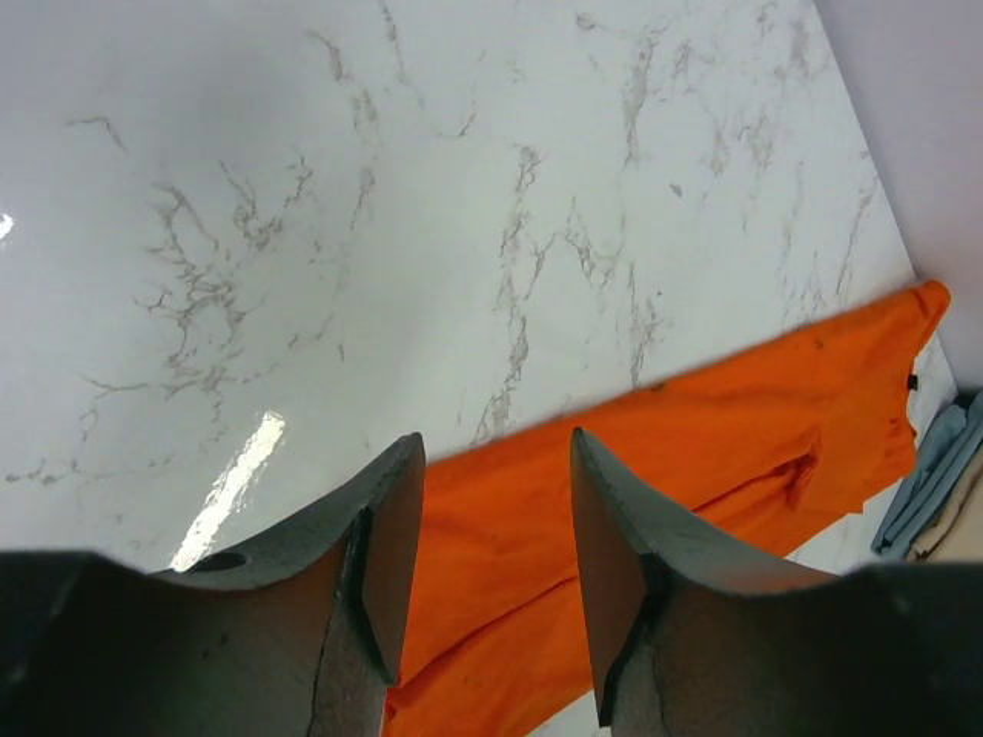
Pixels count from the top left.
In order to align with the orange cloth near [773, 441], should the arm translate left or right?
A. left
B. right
B
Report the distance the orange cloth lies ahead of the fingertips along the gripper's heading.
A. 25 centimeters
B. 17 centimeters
B
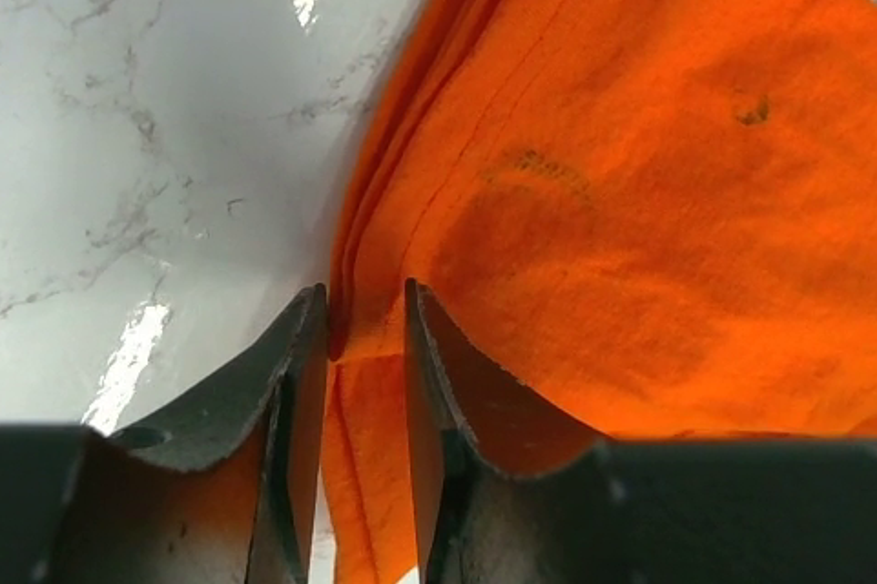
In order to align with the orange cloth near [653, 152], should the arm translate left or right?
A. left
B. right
B
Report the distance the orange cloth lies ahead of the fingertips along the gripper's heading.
3 centimeters
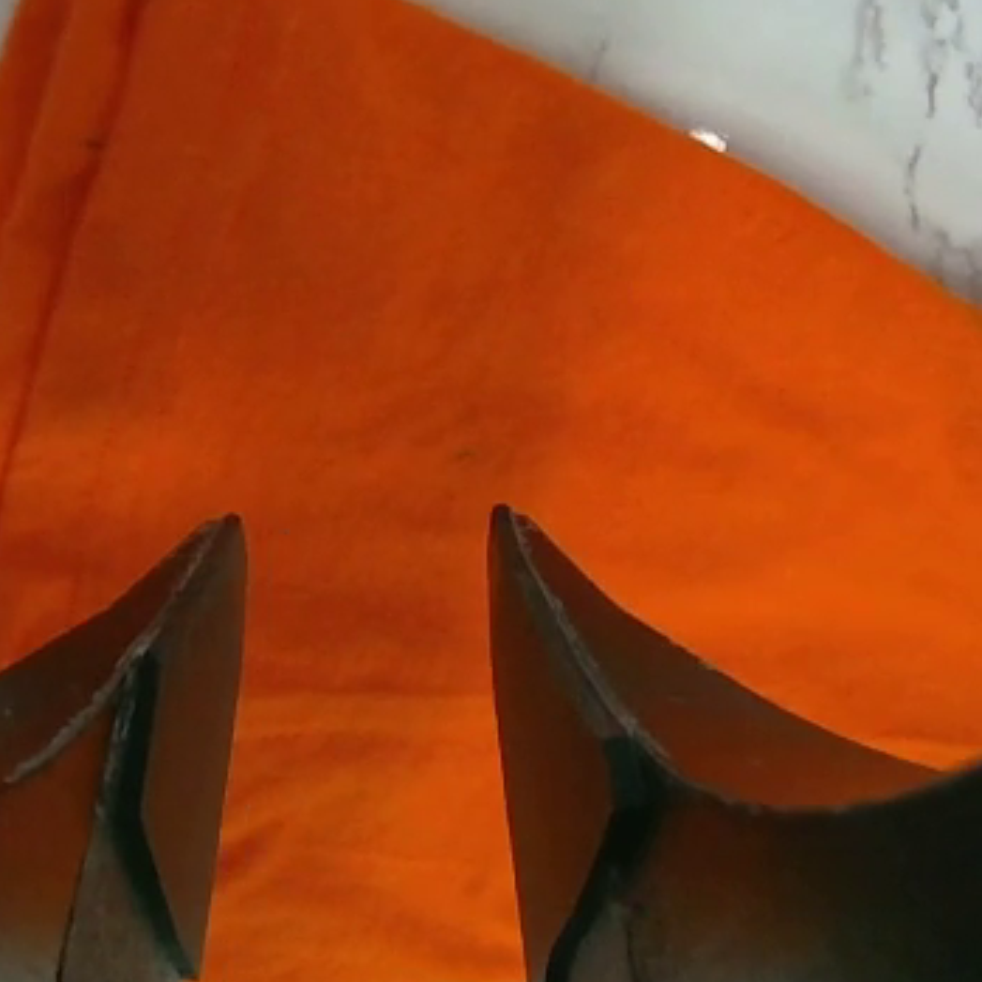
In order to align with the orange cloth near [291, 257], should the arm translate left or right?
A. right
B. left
B
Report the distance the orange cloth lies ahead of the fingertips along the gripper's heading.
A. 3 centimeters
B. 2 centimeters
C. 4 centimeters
C
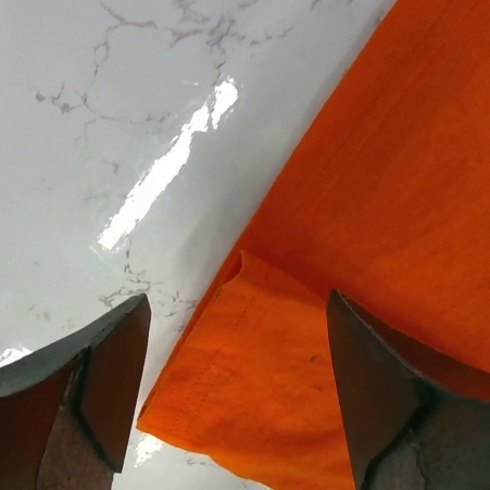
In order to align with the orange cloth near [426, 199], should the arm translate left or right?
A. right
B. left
A
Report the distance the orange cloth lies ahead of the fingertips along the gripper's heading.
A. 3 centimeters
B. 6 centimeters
A
